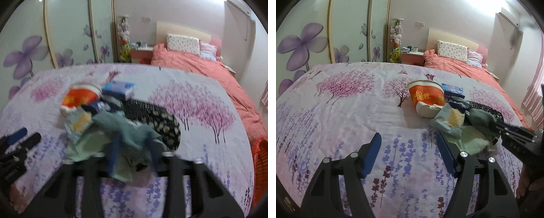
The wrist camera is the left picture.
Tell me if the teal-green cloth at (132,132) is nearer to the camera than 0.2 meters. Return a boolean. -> True
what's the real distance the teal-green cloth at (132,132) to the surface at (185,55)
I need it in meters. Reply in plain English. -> About 1.791 meters.
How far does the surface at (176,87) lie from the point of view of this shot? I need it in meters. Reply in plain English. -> I'd say 0.276 meters.
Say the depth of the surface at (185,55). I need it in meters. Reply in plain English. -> Roughly 1.393 meters.
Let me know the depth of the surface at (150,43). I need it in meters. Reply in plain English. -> 1.809 meters from the camera.
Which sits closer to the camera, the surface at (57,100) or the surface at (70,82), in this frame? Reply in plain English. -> the surface at (57,100)
